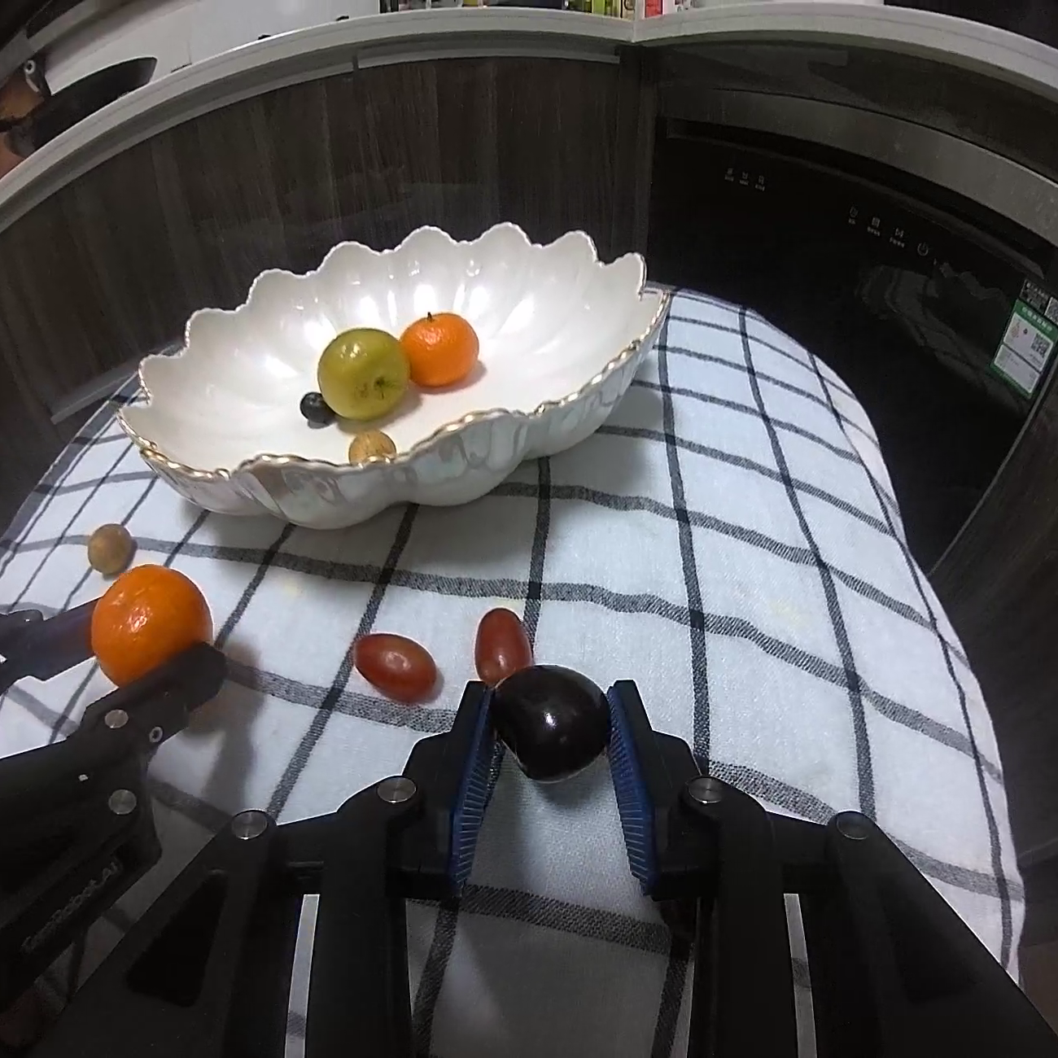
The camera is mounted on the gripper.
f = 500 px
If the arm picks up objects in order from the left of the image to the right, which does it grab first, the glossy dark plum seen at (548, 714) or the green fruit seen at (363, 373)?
the green fruit
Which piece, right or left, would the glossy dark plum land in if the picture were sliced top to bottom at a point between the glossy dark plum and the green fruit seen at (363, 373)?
right
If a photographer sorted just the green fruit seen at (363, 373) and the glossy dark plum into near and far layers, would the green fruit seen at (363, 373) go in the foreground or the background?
the background
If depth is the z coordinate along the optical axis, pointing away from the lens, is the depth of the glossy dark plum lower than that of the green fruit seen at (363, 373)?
yes
